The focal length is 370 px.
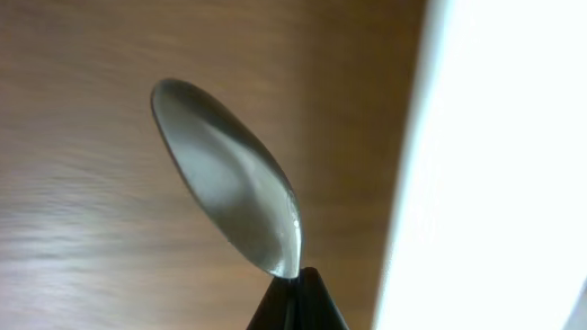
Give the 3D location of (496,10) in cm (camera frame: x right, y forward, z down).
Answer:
(8.7, 15.2, -6.6)

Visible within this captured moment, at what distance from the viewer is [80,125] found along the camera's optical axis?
0.157 m

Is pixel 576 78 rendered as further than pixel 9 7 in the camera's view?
Yes

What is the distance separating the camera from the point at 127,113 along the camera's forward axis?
15.6cm

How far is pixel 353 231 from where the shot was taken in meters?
0.201

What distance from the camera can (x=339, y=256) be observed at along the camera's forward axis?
0.686 ft

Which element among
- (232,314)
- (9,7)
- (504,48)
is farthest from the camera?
(232,314)

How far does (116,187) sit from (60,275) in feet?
0.212

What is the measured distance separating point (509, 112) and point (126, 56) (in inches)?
6.93

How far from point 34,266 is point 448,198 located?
8.65 inches

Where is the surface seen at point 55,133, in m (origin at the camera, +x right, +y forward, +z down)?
(-0.102, 0.157, -0.014)

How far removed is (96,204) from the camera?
0.176 meters

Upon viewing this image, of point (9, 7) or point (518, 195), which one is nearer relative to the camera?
point (9, 7)

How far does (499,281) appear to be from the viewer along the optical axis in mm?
233

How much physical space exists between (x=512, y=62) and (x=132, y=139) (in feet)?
0.573

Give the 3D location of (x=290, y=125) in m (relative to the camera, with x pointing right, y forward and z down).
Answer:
(-0.001, 0.168, -0.018)

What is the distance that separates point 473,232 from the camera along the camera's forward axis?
21.1cm

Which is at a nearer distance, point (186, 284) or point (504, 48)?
point (504, 48)

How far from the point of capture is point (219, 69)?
0.501 feet

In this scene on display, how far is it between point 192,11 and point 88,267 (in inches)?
5.58

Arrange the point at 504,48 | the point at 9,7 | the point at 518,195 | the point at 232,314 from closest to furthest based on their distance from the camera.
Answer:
1. the point at 9,7
2. the point at 504,48
3. the point at 518,195
4. the point at 232,314

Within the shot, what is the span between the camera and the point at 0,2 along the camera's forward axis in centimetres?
13.3

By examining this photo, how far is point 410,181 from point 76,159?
0.161 meters
